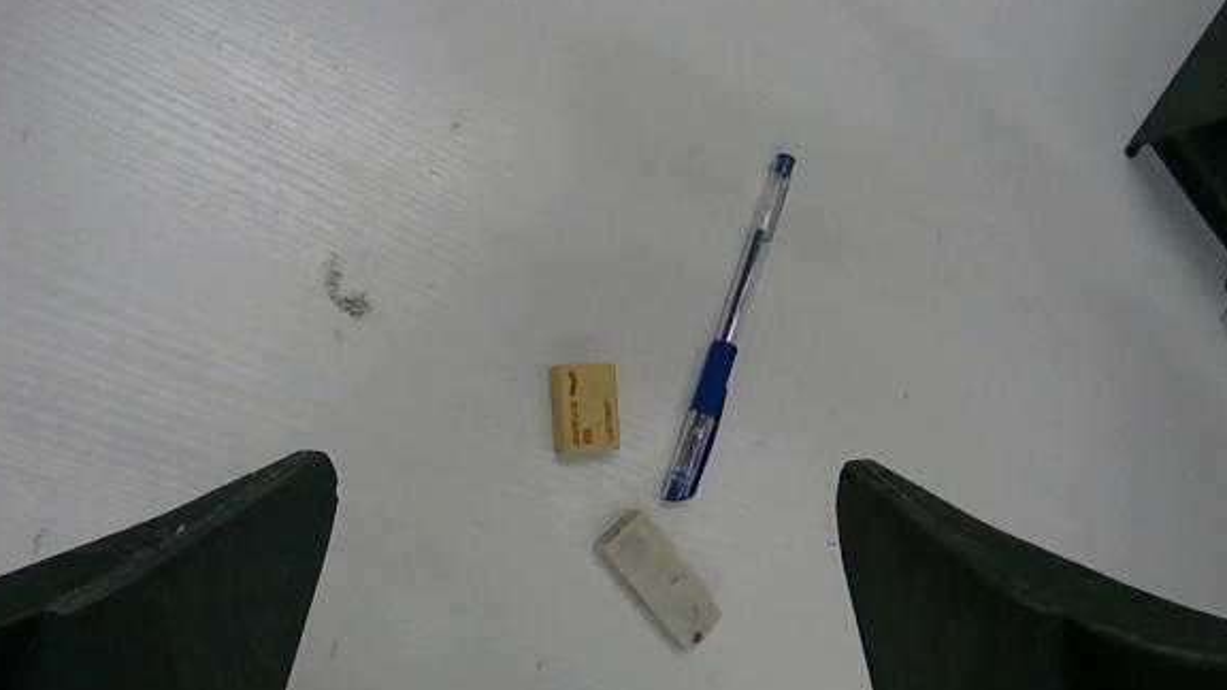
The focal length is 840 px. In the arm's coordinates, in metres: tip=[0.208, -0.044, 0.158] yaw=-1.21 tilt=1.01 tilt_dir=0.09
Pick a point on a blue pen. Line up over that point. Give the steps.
Blue pen: at (708, 405)
Where the gripper would land: (431, 453)
Error right in the picture ≈ 0.103 m
Error up in the picture ≈ 0.018 m
Picture right, in the arm's axes = (cos(yaw), sin(yaw)) = (cos(-1.21), sin(-1.21)) = (0.353, -0.936)
Picture up, in the arm's axes = (-sin(yaw), cos(yaw)) = (0.936, 0.353)
Move = error right × picture right + error up × picture up = 0.103 × (0.353, -0.936) + 0.018 × (0.936, 0.353) = (0.053, -0.090) m
New position = tip + move = (0.208, -0.044) + (0.053, -0.090) = (0.261, -0.134) m
Distance to move = √(0.053² + (-0.090)²) = 0.104 m
Lined up already (within 0.02 m)? 0.104 ≥ 0.02, so no
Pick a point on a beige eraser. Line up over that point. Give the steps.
Beige eraser: at (584, 395)
Where the gripper would land: (431, 453)
Error right in the picture ≈ 0.051 m
Error up in the picture ≈ 0.020 m
Picture right, in the arm's axes = (cos(yaw), sin(yaw)) = (cos(-1.21), sin(-1.21)) = (0.353, -0.936)
Picture up, in the arm's axes = (-sin(yaw), cos(yaw)) = (0.936, 0.353)
Move = error right × picture right + error up × picture up = 0.051 × (0.353, -0.936) + 0.020 × (0.936, 0.353) = (0.037, -0.041) m
New position = tip + move = (0.208, -0.044) + (0.037, -0.041) = (0.245, -0.085) m
Distance to move = √(0.037² + (-0.041)²) = 0.055 m
Lined up already (within 0.02 m)? 0.055 ≥ 0.02, so no
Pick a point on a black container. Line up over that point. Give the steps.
Black container: at (1223, 128)
Where the gripper would land: (431, 453)
Error right in the picture ≈ 0.357 m
Error up in the picture ≈ 0.151 m
Picture right, in the arm's axes = (cos(yaw), sin(yaw)) = (cos(-1.21), sin(-1.21)) = (0.353, -0.936)
Picture up, in the arm's axes = (-sin(yaw), cos(yaw)) = (0.936, 0.353)
Move = error right × picture right + error up × picture up = 0.357 × (0.353, -0.936) + 0.151 × (0.936, 0.353) = (0.267, -0.281) m
New position = tip + move = (0.208, -0.044) + (0.267, -0.281) = (0.475, -0.325) m
Distance to move = √(0.267² + (-0.281)²) = 0.388 m
Lined up already (within 0.02 m)? 0.388 ≥ 0.02, so no
